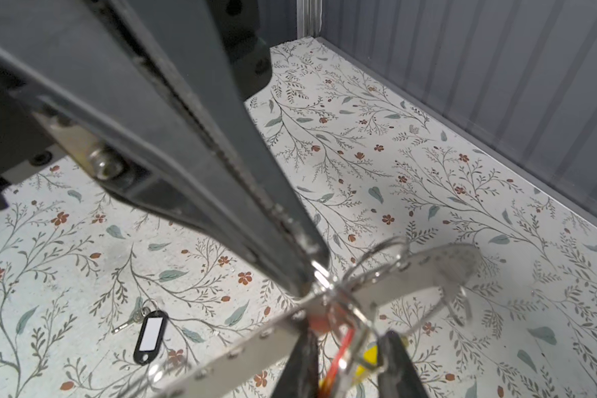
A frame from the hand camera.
**Would the gripper have to move left or right to meet the black-framed key tag located at (150, 336)?**
left

**Give the straight-line distance between the orange-red key tag located at (338, 359) and the tool tip. Use cm.**
approx. 1.3 centimetres

**Along the gripper's forward direction, how far do the fingertips have left to the black-framed key tag located at (150, 336) in cm?**
approx. 17.3 centimetres

